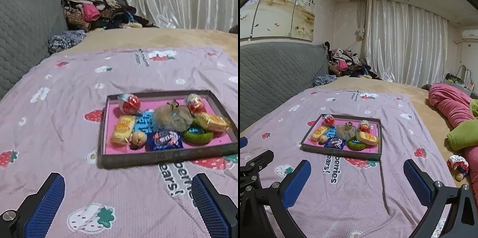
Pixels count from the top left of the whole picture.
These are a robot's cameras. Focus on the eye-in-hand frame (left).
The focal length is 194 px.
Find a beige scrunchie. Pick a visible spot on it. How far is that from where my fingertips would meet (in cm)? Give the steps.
Where the fingertips would meet: pixel (129, 173), depth ≈ 13.1 cm
Beige scrunchie: pixel (172, 117), depth ≈ 42.9 cm
Forward = object depth − fingertip depth = 42.9 − 13.1 = 29.8 cm
Right of the fingertips ≈ 9.6 cm
Down from the fingertips ≈ -5.0 cm
Straight-line distance = √(forward² + right² + down²) = √(29.8² + 9.6² + (-5.0)²) = 31.7 cm
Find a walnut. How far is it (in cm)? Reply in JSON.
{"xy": [138, 140], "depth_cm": 40.3}
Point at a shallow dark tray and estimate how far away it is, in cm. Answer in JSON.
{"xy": [169, 157], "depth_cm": 37.3}
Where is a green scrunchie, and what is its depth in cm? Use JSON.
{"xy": [197, 135], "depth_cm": 40.0}
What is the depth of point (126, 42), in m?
1.148
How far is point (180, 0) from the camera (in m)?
2.165
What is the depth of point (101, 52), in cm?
94.2
